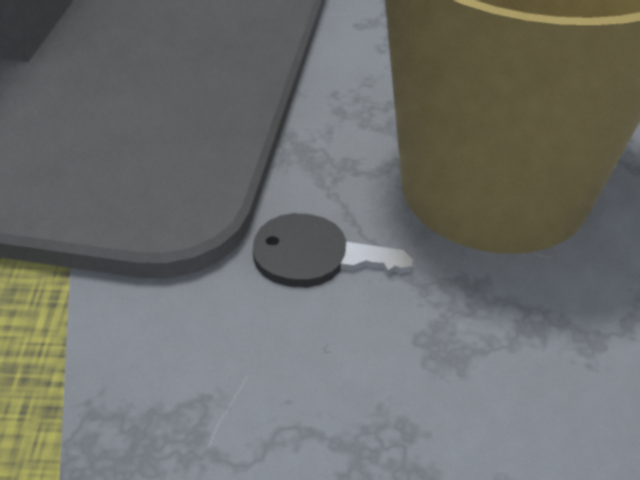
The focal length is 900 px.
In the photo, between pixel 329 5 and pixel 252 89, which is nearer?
pixel 252 89

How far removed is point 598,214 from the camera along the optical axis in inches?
10.77

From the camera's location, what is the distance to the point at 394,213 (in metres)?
0.27

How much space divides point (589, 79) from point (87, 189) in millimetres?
142

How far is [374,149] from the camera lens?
0.29m

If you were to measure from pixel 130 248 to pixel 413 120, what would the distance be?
0.08 m

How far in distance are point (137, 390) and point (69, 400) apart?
0.054 feet

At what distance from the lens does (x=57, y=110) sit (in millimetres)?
289

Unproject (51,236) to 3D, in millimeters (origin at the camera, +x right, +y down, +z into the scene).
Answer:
(-74, -1, 248)

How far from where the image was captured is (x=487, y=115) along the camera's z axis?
0.22 meters

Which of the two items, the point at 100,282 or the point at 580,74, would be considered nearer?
the point at 580,74

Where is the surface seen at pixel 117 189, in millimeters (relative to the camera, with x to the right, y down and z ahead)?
(-59, -15, 263)

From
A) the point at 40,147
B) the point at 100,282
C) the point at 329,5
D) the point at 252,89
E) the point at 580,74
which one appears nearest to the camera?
the point at 580,74

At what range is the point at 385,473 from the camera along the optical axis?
8.22 inches

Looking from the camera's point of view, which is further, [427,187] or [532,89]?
[427,187]

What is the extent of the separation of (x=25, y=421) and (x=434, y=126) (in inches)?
4.95

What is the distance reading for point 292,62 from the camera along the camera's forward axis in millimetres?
311

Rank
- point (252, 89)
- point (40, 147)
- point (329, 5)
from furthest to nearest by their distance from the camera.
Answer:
point (329, 5) → point (252, 89) → point (40, 147)

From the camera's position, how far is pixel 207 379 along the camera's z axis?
0.23 metres

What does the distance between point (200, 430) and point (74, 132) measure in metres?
0.11

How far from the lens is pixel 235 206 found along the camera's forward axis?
0.26m

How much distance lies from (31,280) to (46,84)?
8.1 centimetres

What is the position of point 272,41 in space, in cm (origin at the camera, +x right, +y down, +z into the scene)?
(-1.7, -7.1, 32.1)
